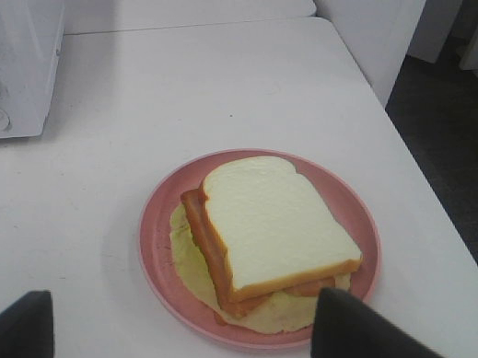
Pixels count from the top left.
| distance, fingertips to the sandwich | 10.1 inches. |
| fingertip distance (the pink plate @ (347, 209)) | 13.3 inches. |
